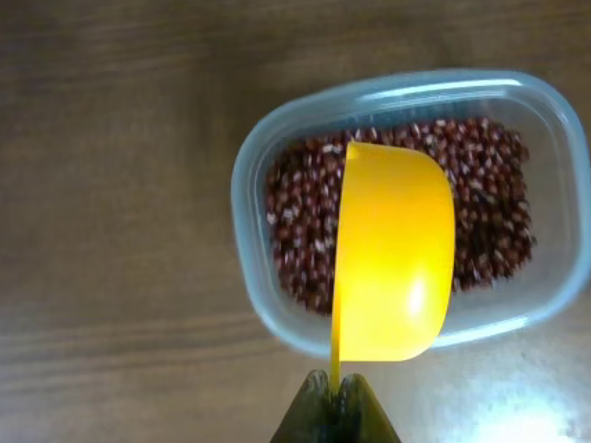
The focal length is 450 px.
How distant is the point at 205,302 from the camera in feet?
0.902

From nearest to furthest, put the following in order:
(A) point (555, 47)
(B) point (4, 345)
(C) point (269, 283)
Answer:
(C) point (269, 283)
(A) point (555, 47)
(B) point (4, 345)

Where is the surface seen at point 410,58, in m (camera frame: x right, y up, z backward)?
(0.069, 0.097, -0.264)

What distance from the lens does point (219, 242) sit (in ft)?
0.897

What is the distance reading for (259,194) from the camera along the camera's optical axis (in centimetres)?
20.6

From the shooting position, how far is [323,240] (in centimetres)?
22.1

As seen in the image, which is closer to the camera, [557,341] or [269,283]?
[269,283]

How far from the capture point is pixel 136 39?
272 millimetres

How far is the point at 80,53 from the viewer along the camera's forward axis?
0.898 feet

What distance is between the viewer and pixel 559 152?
0.195 meters

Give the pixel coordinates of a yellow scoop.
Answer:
(389,252)

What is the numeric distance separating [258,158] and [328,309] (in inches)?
3.25

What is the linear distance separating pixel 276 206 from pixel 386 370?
0.426 feet

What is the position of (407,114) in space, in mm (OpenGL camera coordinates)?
(54, 51, -210)

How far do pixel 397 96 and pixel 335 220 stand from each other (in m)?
0.066

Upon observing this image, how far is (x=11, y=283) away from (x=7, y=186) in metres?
0.057

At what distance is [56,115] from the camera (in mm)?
276

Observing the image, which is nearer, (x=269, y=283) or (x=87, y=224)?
(x=269, y=283)
